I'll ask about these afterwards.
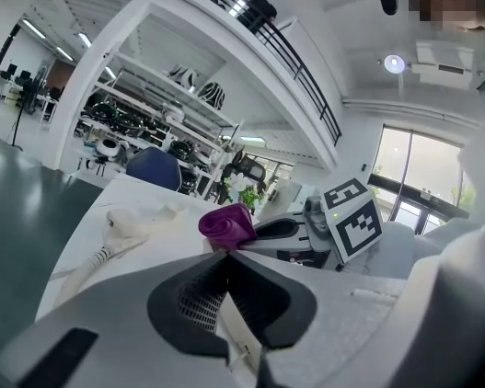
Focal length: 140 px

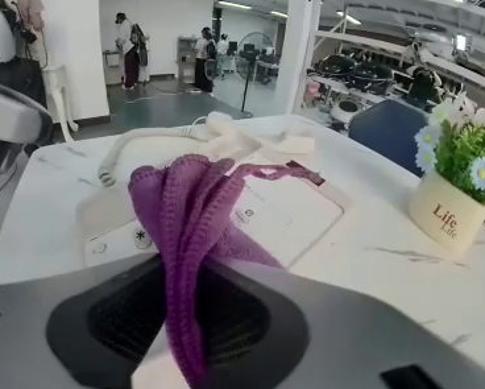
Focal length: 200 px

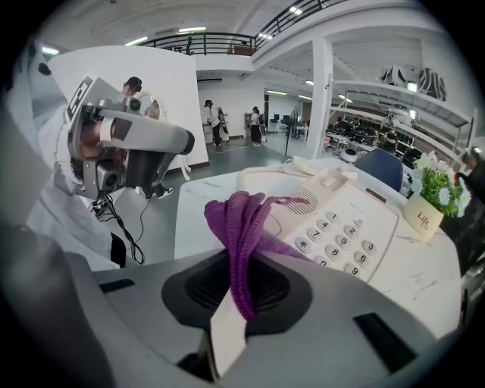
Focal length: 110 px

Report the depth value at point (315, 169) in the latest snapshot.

0.31m, roughly.

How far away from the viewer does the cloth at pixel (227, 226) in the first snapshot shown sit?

I'd say 0.19m.

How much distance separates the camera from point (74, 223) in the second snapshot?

It's roughly 0.16m from the lens.

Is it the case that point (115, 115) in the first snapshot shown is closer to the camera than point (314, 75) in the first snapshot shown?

yep

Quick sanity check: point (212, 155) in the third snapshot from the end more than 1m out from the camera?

yep

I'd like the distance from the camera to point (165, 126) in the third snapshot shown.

Estimated at 0.08m.

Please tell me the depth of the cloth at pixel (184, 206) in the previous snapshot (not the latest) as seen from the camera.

Maybe 0.09m.

